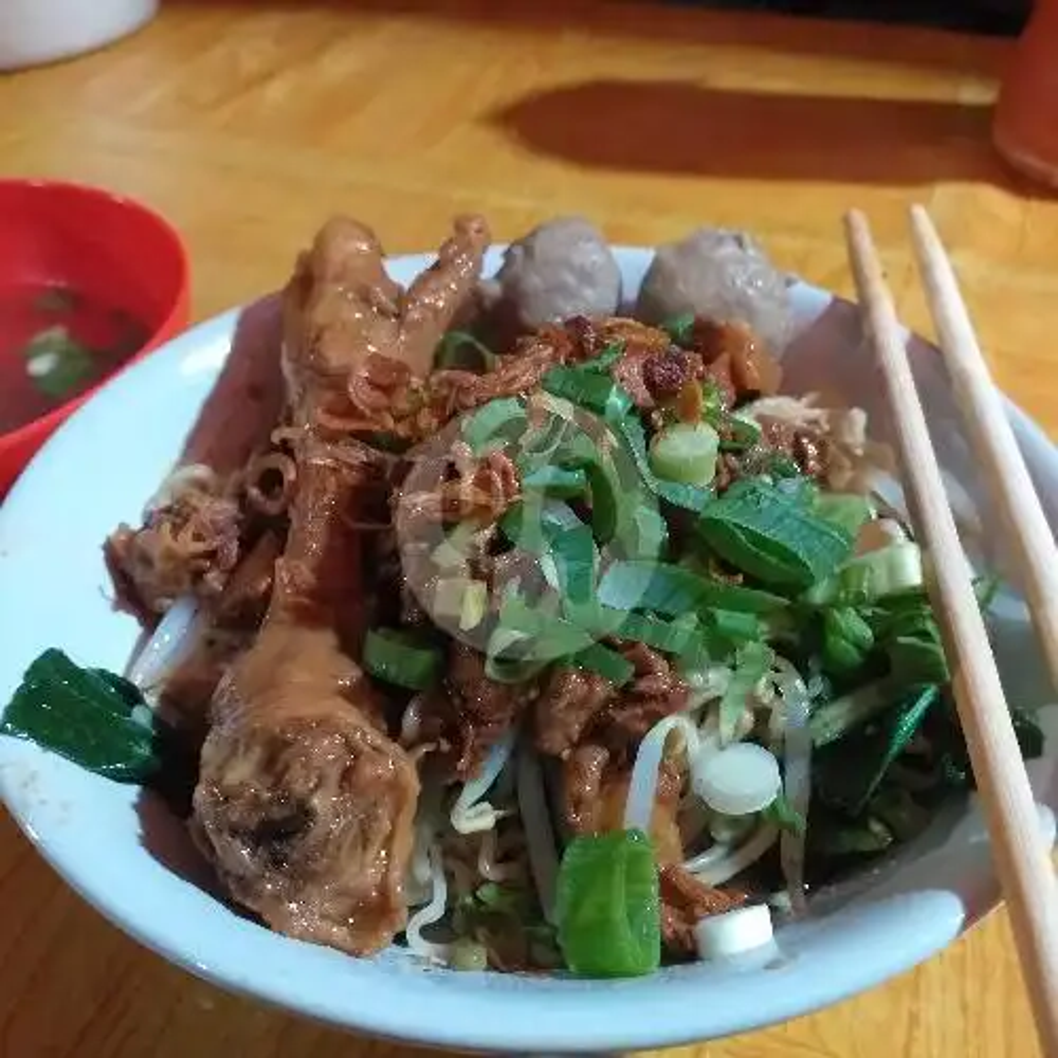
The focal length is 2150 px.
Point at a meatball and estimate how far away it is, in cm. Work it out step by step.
Position in the image: (718, 284)
Edges: (648, 269), (788, 301)
Apparent size = sqrt((788 - 648)^2 + (301 - 269)^2) = 144 px
Real size: about 2.7 cm
Depth = focal length * real size / apparent size = 2150 * 2.7 / 144 = 40.3 cm
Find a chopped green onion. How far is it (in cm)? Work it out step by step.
Position in the image: (678, 591)
Edges: (599, 582), (788, 604)
Apparent size = sqrt((788 - 599)^2 + (604 - 582)^2) = 190 px
Real size: about 3.0 cm
Depth = focal length * real size / apparent size = 2150 * 3.0 / 190 = 33.9 cm
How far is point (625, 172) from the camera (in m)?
0.582
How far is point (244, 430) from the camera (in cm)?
40.5
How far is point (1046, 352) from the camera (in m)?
0.496
